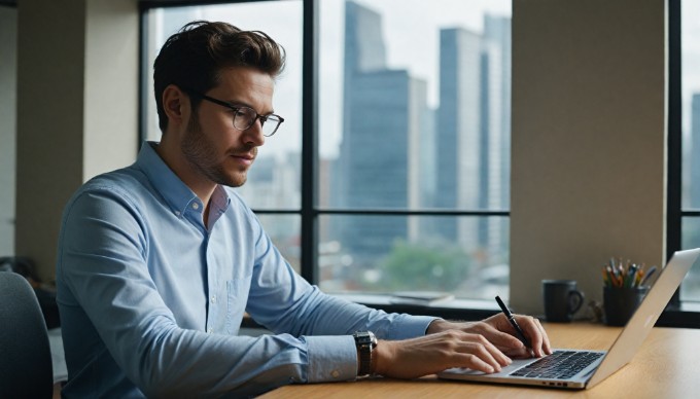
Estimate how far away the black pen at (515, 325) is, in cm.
179.0
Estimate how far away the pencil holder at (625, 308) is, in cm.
273.2
